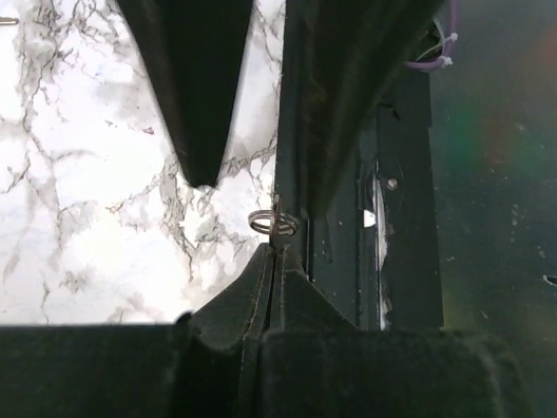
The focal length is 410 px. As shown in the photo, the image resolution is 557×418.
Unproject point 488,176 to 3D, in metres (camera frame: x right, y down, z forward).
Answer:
(0.221, -0.034, 0.422)

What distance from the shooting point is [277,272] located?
0.11 meters

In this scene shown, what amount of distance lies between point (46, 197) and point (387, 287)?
280mm

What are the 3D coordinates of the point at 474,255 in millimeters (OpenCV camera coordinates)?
(189, 45, 390)

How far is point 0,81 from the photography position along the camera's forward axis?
32.3 centimetres

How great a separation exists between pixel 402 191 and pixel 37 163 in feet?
1.01

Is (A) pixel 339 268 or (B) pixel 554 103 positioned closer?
(A) pixel 339 268

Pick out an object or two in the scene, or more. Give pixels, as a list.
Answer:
- small wire ring (268, 219)

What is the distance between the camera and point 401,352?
3.2cm

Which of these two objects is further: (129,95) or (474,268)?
(474,268)

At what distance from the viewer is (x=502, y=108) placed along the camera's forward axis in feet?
1.50

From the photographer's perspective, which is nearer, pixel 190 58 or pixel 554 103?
pixel 190 58

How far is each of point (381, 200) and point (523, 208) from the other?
0.17 m

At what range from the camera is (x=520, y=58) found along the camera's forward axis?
0.49 meters

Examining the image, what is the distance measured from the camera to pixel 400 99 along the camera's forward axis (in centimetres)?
41.9

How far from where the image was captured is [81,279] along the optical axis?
299mm

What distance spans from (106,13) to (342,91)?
1.197ft

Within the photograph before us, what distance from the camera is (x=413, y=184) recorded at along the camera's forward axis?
394 millimetres
